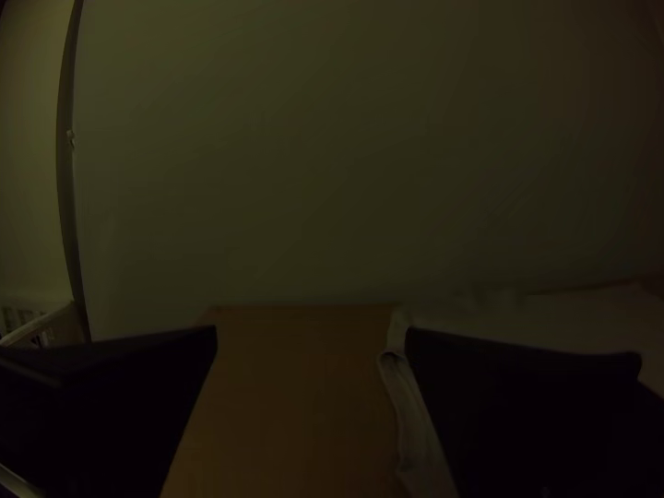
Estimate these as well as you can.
1. What's the distance to point (416,411) from the camera position? Use a full sentence.
The depth of point (416,411) is 26.8 centimetres.
2. What's the distance between point (142,112) and point (416,411)? Use a full sentence.
The segment joining point (142,112) and point (416,411) has a length of 67.1 centimetres.
3. What's the camera's distance to point (226,361)? Use a full sentence.
Seen from the camera, point (226,361) lies at a depth of 36.9 centimetres.
4. Determine whether point (420,104) is positioned at a distance of less than 100 centimetres from the camera.
yes
